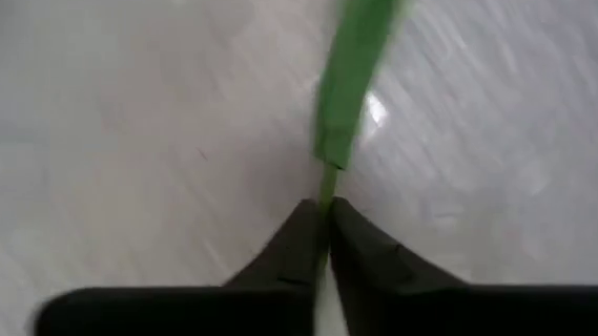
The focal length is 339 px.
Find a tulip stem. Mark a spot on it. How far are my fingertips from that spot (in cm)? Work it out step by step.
Where the fingertips would meet: at (323, 216), depth ≈ 10.9 cm
Tulip stem: at (354, 67), depth ≈ 10.6 cm
Forward = object depth - fingertip depth = 10.6 - 10.9 = -0.3 cm
Right of the fingertips ≈ 0.9 cm
Down from the fingertips ≈ -4.7 cm
Total distance = √(forward² + right² + down²) = √((-0.3)² + 0.9² + (-4.7)²) = 4.8 cm
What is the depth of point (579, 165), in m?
0.105
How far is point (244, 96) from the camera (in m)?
0.106
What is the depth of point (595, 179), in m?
0.105
